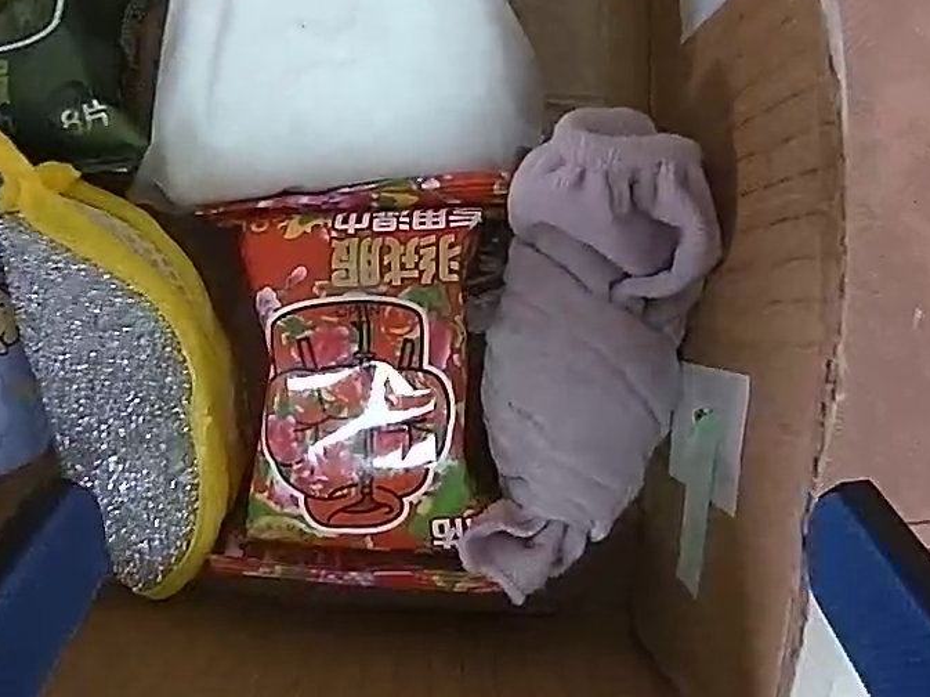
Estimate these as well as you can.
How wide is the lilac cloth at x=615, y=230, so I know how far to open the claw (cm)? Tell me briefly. Width-wise, the lilac cloth at x=615, y=230 comes in at 4.5 centimetres.
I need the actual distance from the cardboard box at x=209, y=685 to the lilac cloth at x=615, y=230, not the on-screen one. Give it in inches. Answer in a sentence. Measured point to point, the cardboard box at x=209, y=685 and the lilac cloth at x=615, y=230 are 5.4 inches apart.
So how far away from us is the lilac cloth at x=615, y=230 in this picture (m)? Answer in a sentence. In this image, the depth of the lilac cloth at x=615, y=230 is roughly 0.178 metres.
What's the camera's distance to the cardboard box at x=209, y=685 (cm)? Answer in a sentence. From the viewpoint of this photo, the cardboard box at x=209, y=685 is 17.2 centimetres away.
